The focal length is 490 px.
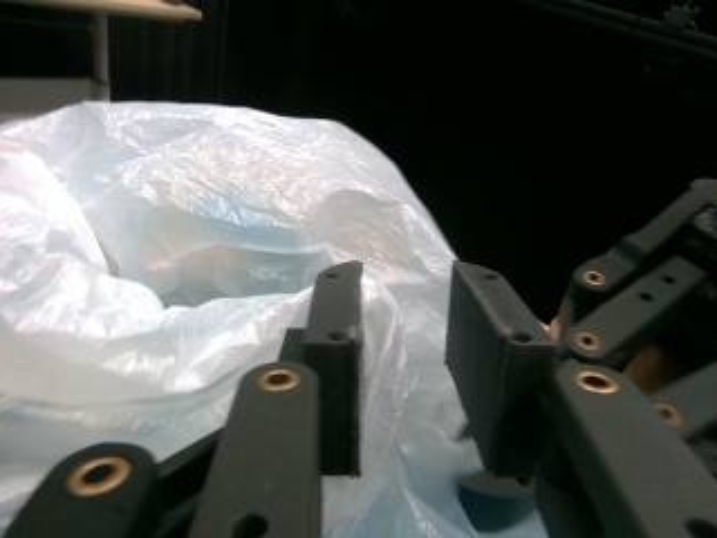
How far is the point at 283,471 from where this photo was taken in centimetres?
5.9

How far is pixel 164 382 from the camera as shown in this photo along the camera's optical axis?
0.415 feet

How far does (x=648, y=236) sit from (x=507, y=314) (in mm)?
91

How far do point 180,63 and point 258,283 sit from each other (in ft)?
8.412

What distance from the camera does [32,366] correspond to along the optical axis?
12.2 cm

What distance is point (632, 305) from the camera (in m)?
0.139

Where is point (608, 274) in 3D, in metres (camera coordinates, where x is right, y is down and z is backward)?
(0.075, 0.002, -0.146)

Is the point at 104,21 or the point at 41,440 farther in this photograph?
the point at 104,21

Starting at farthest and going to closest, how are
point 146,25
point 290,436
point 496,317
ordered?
point 146,25 > point 496,317 > point 290,436

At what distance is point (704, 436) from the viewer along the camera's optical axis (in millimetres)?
114

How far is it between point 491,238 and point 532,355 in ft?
4.610

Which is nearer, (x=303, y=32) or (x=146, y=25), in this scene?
(x=303, y=32)

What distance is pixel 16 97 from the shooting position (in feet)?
5.638

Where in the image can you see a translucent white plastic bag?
[113, 258]

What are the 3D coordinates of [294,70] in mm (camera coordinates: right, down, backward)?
(-233, -724, -1776)

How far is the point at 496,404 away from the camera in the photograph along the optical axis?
8.2cm

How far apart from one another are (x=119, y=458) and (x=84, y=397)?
2.84 inches

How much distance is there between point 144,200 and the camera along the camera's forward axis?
18.6cm
